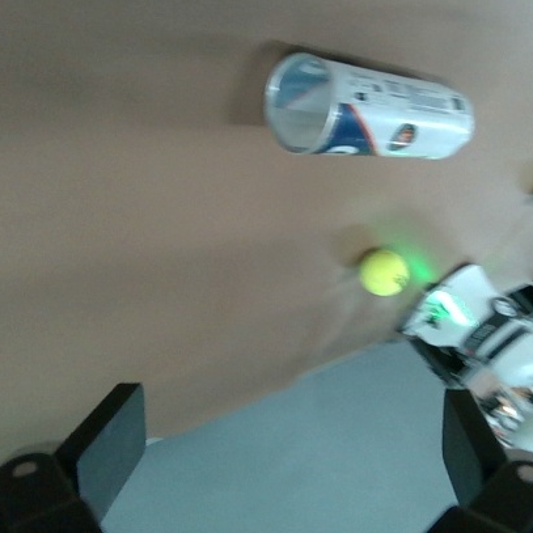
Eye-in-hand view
**Leaving out the nearer of the can @ (326, 106) and the tennis ball @ (384, 274) to the camera, is the can @ (326, 106) the one left? Return JSON.**
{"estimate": "no"}

**Towing the tennis ball @ (384, 274) and the can @ (326, 106) away from the lens together, is the can @ (326, 106) the trailing one? Return JSON.**
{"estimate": "yes"}

